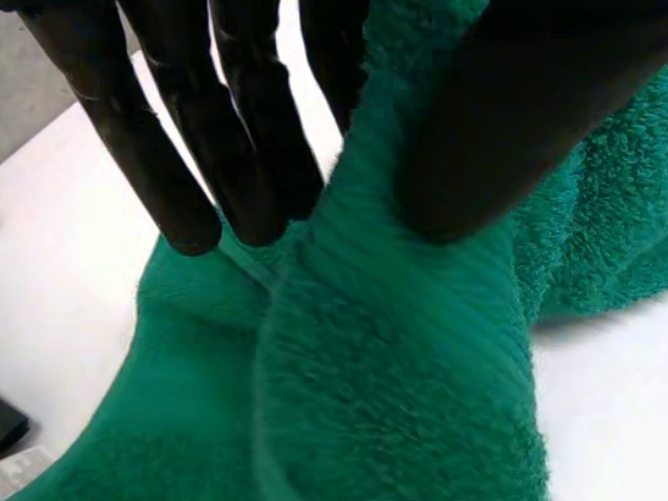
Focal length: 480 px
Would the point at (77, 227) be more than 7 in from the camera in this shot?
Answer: Yep.
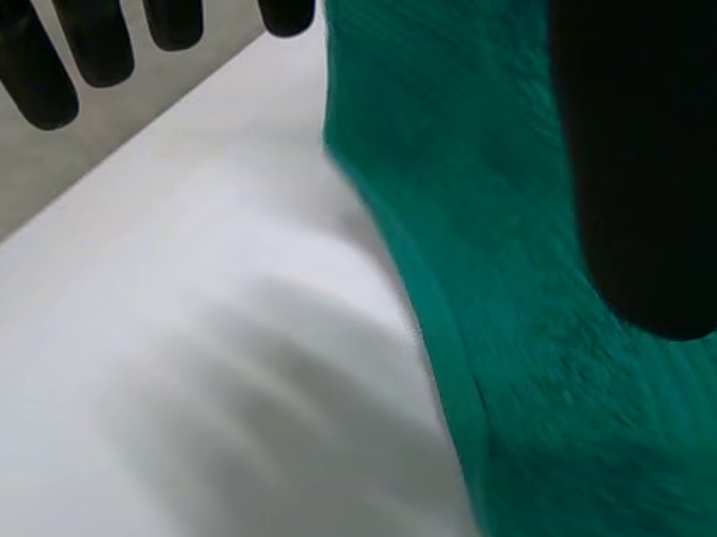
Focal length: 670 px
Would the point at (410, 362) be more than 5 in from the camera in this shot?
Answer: Yep.
